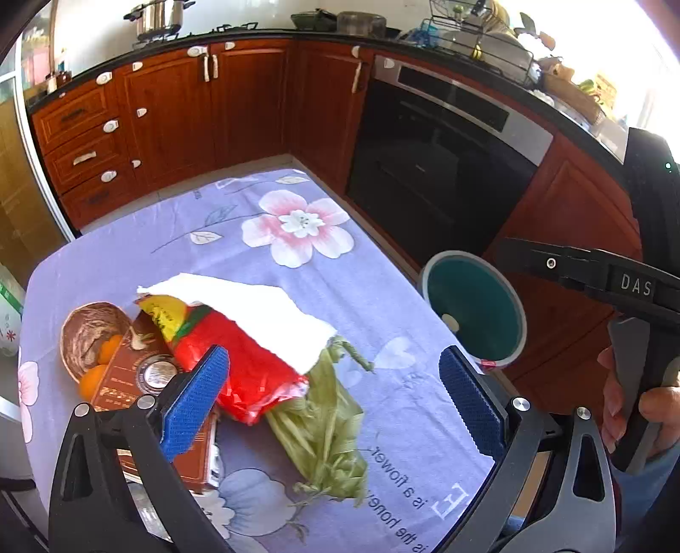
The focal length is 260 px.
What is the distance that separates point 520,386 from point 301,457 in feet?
2.667

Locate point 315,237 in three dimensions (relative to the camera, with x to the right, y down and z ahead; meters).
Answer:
(-0.023, -0.054, 0.358)

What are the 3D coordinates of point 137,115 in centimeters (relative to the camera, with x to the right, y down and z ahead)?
(-79.9, -65.7, 69.1)

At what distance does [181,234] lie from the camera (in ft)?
1.078

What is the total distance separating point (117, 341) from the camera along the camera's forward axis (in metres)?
0.195

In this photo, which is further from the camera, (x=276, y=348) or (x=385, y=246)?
(x=385, y=246)

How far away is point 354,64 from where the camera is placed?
68.2 cm

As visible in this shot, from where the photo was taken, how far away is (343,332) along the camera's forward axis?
0.899 feet

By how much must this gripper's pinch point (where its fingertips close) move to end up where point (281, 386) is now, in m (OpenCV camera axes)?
(-0.031, 0.035, 0.022)

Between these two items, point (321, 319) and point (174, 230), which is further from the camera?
point (174, 230)

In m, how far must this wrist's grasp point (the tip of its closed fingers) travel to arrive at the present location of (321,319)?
0.150

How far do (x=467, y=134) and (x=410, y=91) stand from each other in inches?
8.78

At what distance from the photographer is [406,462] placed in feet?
0.632

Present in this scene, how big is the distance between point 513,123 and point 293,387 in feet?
2.132

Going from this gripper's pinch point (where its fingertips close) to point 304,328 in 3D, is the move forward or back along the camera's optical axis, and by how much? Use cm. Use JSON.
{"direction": "forward", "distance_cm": 6.5}

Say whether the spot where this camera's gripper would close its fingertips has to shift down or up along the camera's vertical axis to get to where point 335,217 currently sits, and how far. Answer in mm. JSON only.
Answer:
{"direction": "up", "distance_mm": 125}

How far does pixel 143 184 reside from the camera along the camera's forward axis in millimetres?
930

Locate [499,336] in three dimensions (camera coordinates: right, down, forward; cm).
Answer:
(34.1, 12.4, 44.3)

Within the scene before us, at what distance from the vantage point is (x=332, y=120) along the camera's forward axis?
3.063 feet

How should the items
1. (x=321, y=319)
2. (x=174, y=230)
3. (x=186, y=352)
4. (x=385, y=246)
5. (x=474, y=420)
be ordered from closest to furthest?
1. (x=474, y=420)
2. (x=186, y=352)
3. (x=321, y=319)
4. (x=174, y=230)
5. (x=385, y=246)

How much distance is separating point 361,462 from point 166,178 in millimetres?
1315

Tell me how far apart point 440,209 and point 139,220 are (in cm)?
74.5

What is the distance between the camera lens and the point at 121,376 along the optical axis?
0.465 feet

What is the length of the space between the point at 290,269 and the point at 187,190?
1.090 meters

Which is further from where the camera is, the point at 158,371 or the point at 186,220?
the point at 186,220

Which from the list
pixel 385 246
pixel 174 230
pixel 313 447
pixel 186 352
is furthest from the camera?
pixel 385 246

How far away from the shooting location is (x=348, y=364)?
25.1 centimetres
